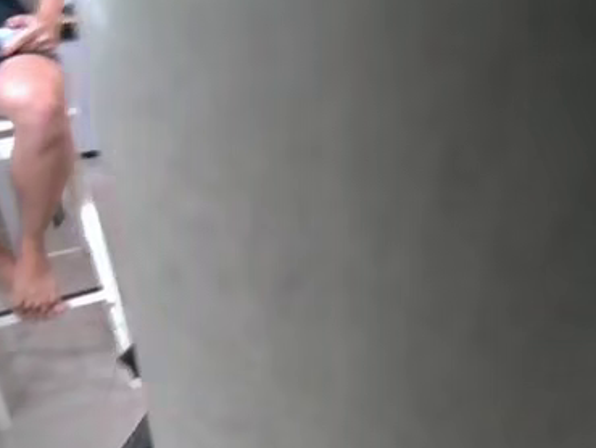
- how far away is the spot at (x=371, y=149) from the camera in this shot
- approx. 44 millimeters
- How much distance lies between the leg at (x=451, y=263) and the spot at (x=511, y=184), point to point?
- approx. 7 millimeters
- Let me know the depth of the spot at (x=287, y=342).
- approx. 51 millimeters
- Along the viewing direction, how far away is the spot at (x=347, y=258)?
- approx. 47 millimeters
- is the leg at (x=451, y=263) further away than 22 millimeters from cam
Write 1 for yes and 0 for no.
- 1
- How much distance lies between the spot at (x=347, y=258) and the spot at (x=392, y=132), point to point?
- approx. 10 millimeters
